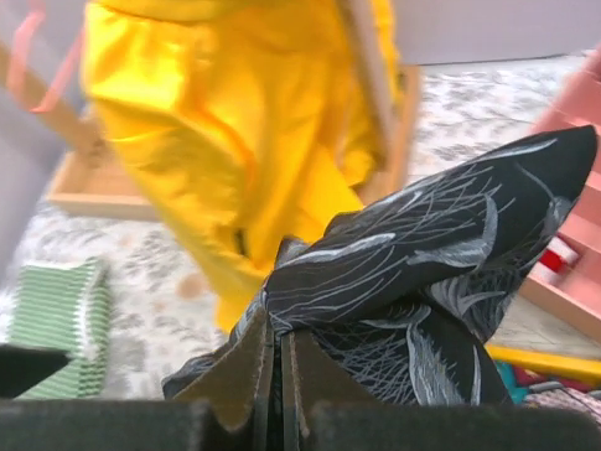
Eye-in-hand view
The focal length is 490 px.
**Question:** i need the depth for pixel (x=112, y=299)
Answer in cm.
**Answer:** around 71.5 centimeters

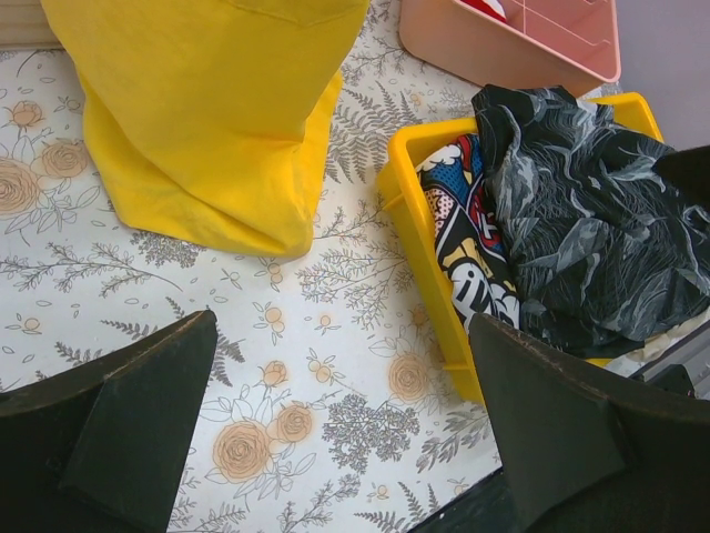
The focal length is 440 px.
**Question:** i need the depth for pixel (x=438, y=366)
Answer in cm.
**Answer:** around 38.5 centimeters

